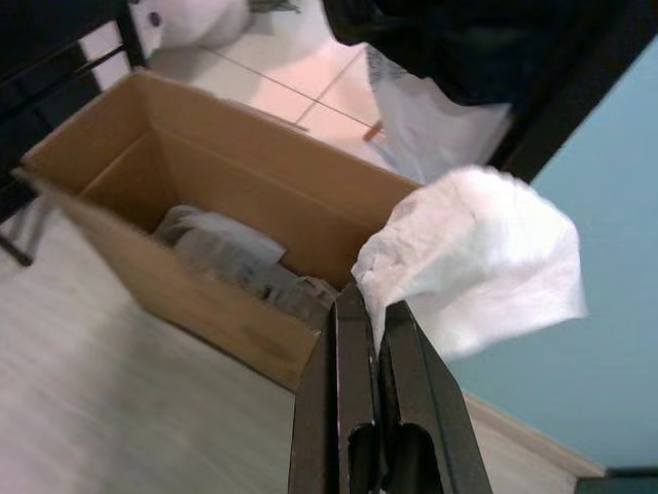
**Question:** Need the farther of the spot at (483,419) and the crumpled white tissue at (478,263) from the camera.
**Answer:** the spot at (483,419)

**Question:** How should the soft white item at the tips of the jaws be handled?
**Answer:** Hold it with a gentle but steady grip so that it neither tears nor slips.

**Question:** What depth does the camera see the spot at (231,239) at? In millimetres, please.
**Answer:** 685 millimetres

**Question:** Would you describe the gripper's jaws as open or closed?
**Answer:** Closed, or nearly so

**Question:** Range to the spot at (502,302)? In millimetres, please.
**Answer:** 110 millimetres

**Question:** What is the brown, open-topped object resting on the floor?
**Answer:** A cardboard box

